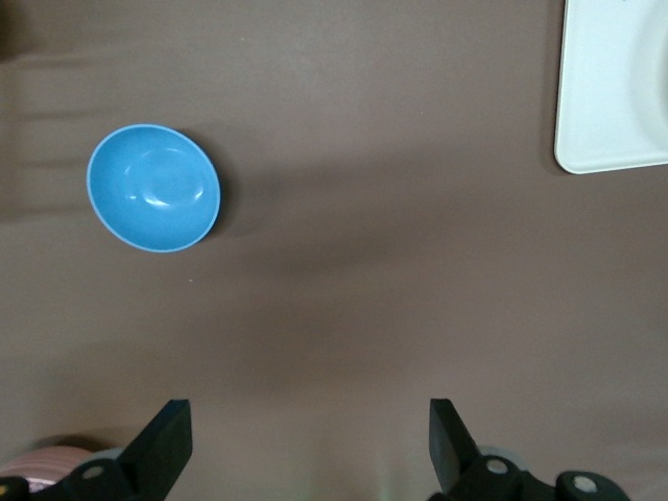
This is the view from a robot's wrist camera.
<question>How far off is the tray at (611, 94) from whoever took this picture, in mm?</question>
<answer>459 millimetres</answer>
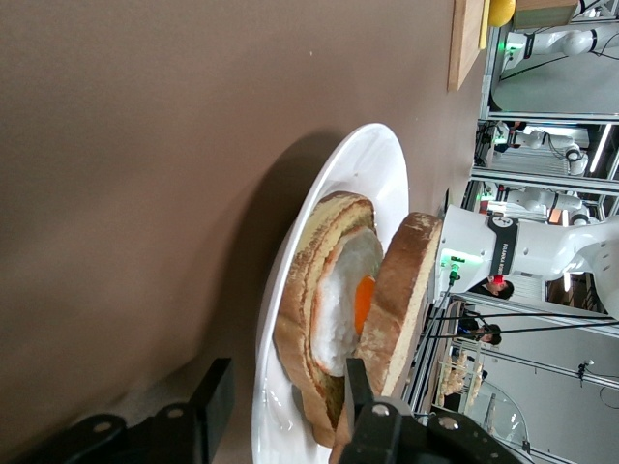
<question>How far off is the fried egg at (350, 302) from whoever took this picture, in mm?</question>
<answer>210 millimetres</answer>
